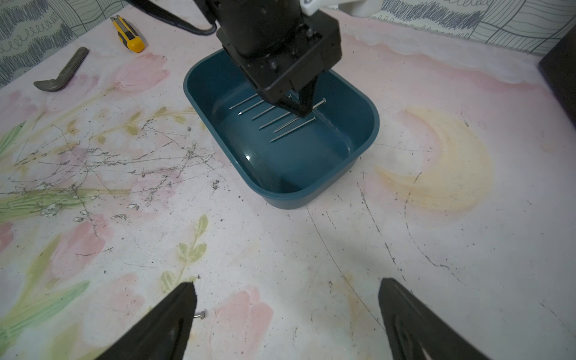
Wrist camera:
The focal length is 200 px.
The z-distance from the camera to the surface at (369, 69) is 35.4 centimetres.
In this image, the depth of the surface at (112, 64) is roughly 42.1 centimetres.
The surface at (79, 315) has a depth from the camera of 21.5 centimetres.
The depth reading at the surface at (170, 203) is 26.7 centimetres.
